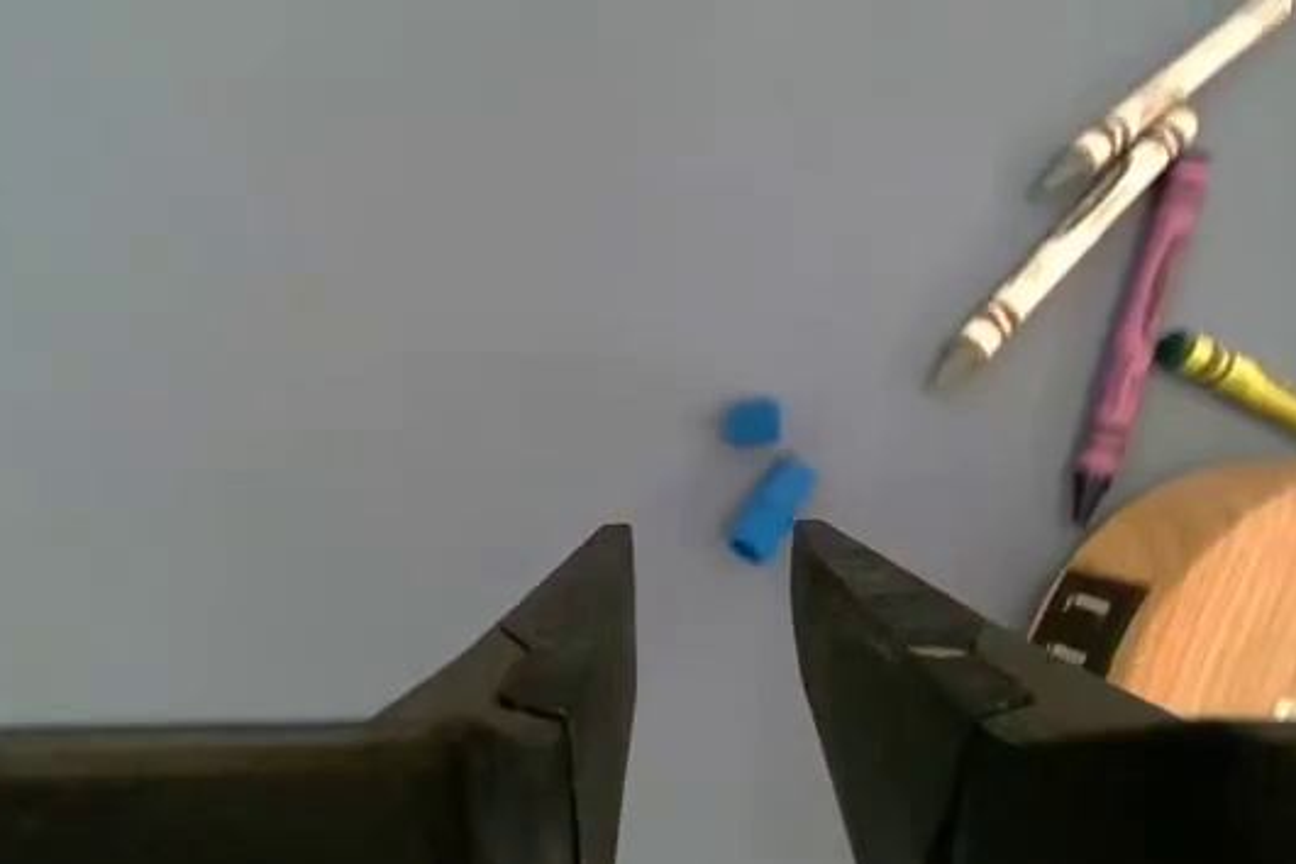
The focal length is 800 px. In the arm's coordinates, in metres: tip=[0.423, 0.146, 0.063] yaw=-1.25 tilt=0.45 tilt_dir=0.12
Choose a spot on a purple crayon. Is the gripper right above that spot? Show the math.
Purple crayon: at (1182, 194)
Spot straight below the gripper: (654, 544)
Gap right in the image ≈ 0.124 m
Gap up in the image ≈ 0.081 m
Image right, in the arm's axes = (cos(yaw), sin(yaw)) = (cos(-1.25), sin(-1.25)) = (0.315, -0.949)
Image up, in the arm's axes = (-sin(yaw), cos(yaw)) = (0.949, 0.315)
Move = gap right * image right + gap up * image up = 0.124 * (0.315, -0.949) + 0.081 * (0.949, 0.315) = (0.116, -0.092) m
New position = tip + move = (0.423, 0.146) + (0.116, -0.092) = (0.539, 0.054) m
Length of the move = sqrt(0.116^2 + (-0.092)^2) = 0.148 m
Lined up (within 0.02 m)? 0.148 >= 0.02, so no
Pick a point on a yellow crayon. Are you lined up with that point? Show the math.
Yellow crayon: at (1192, 355)
Spot straight below the gripper: (654, 544)
Gap right in the image ≈ 0.126 m
Gap up in the image ≈ 0.042 m
Image right, in the arm's axes = (cos(yaw), sin(yaw)) = (cos(-1.25), sin(-1.25)) = (0.315, -0.949)
Image up, in the arm's axes = (-sin(yaw), cos(yaw)) = (0.949, 0.315)
Move = gap right * image right + gap up * image up = 0.126 * (0.315, -0.949) + 0.042 * (0.949, 0.315) = (0.080, -0.106) m
New position = tip + move = (0.423, 0.146) + (0.080, -0.106) = (0.503, 0.040) m
Length of the move = sqrt(0.080^2 + (-0.106)^2) = 0.133 m
Lined up (within 0.02 m)? 0.133 >= 0.02, so no
